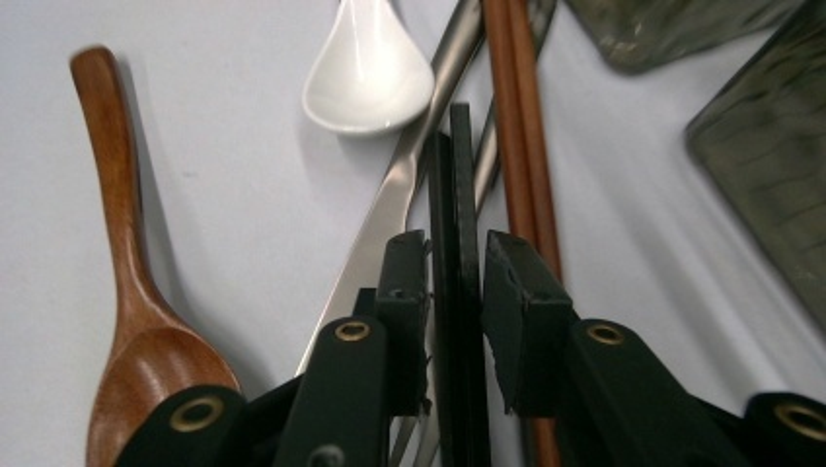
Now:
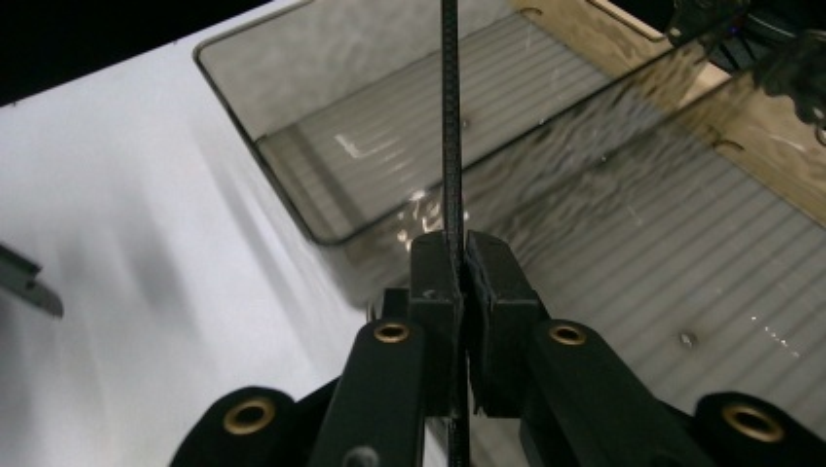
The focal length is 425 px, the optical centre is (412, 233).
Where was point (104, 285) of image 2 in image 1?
out of view
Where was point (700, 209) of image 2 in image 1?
out of view
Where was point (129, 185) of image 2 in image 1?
out of view
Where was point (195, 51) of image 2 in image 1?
out of view
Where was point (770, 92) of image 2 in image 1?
out of view
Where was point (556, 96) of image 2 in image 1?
out of view
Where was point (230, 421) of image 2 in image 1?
on the gripper
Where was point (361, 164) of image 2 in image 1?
out of view
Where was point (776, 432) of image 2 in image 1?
on the gripper
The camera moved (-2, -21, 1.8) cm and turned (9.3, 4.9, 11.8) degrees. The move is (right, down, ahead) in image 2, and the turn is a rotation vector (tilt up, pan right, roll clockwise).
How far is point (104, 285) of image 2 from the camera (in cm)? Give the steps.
Match in image 1: out of view, so can't triangulate
Depth ≈ 24.6 cm
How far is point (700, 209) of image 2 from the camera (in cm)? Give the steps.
Match in image 1: out of view, so can't triangulate
Depth ≈ 24.5 cm
